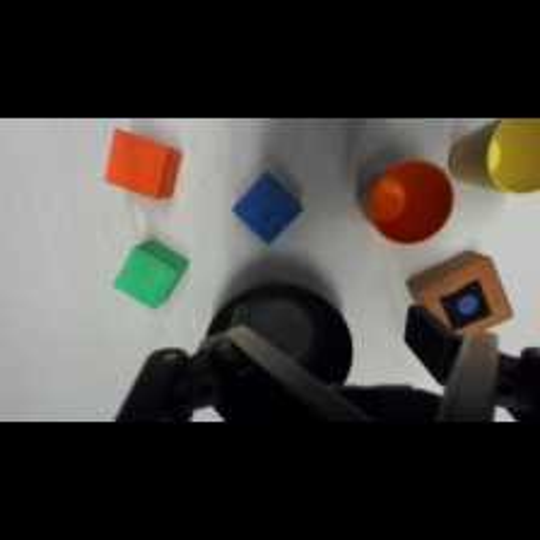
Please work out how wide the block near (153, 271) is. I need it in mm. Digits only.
56
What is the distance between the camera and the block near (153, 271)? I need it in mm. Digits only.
330
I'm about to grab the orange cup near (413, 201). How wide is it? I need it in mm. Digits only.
91
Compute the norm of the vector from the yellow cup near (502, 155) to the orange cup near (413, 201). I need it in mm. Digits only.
108
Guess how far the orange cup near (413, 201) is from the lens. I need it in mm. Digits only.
329
